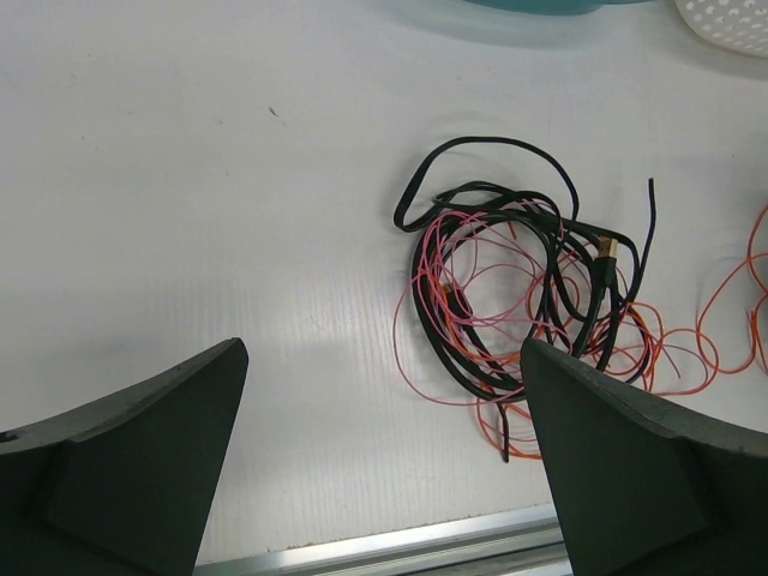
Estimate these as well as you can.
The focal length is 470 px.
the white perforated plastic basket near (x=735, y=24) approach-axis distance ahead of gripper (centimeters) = 31.5
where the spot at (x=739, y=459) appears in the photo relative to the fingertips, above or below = below
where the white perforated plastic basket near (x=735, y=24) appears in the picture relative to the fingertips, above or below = above
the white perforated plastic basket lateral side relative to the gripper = right
